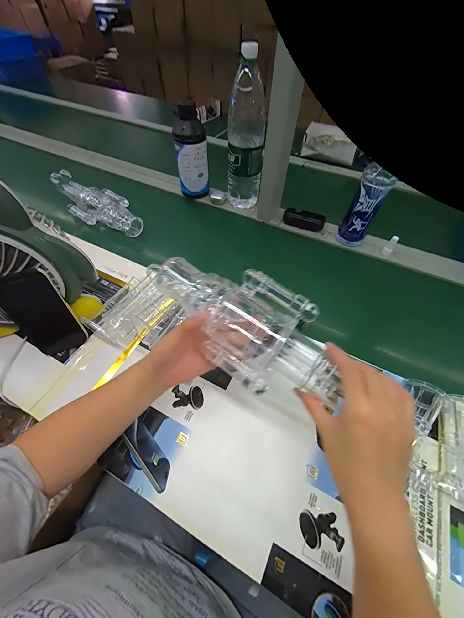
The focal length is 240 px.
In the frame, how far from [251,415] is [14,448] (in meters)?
0.304

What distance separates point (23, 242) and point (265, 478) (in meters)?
0.483

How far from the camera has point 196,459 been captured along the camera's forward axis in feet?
1.131

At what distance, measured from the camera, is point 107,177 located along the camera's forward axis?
2.419ft

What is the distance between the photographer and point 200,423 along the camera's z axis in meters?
0.371

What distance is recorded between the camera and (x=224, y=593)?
14.09 inches

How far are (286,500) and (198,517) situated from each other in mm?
117

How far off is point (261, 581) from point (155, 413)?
239mm

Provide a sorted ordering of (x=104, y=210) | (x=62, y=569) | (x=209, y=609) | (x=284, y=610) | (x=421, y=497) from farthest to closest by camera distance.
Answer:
(x=104, y=210) → (x=284, y=610) → (x=421, y=497) → (x=209, y=609) → (x=62, y=569)

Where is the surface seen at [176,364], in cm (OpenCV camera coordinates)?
(-7.2, 7.2, 31.3)

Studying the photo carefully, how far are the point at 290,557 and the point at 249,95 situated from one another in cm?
78.3

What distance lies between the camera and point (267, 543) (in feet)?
0.976

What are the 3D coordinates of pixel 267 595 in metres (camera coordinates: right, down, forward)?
(0.056, 0.451, 0.378)

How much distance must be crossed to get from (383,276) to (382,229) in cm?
11.8

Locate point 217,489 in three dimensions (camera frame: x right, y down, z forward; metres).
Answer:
(-0.019, 0.245, 0.326)

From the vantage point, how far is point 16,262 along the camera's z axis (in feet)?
1.162

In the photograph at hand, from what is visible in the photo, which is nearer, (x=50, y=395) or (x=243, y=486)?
(x=243, y=486)

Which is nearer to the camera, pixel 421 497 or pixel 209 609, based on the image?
pixel 209 609

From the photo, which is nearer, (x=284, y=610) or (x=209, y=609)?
(x=209, y=609)

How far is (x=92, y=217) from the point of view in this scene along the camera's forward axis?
0.617 m

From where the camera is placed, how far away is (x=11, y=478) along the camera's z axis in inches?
10.50

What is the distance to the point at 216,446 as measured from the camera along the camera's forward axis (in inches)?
13.89

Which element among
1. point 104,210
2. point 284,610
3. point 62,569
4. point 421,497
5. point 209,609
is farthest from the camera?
point 104,210
